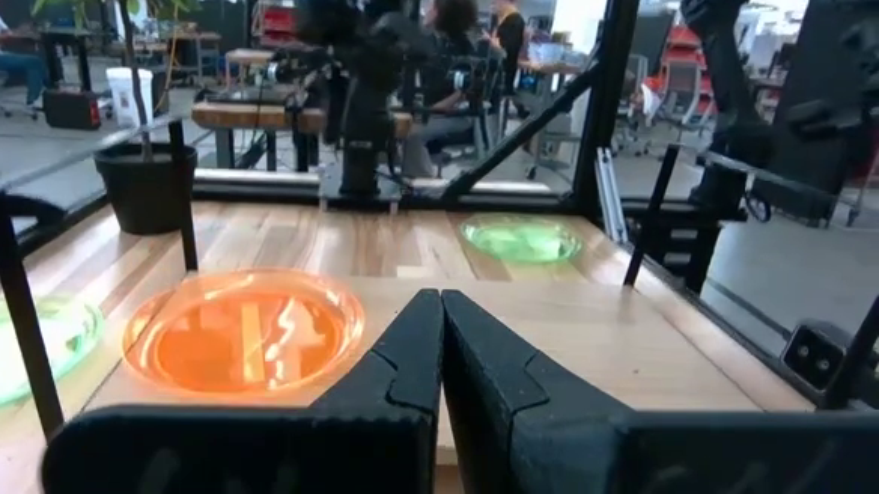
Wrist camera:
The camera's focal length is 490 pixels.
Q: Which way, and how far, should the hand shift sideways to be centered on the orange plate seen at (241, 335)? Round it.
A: Left 5 inches.
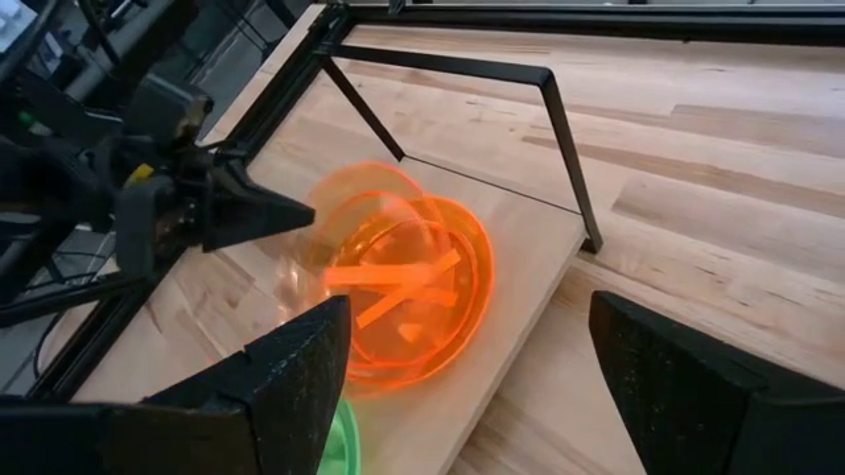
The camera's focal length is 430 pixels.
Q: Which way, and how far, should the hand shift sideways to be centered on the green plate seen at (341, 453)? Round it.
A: Left 3 inches.
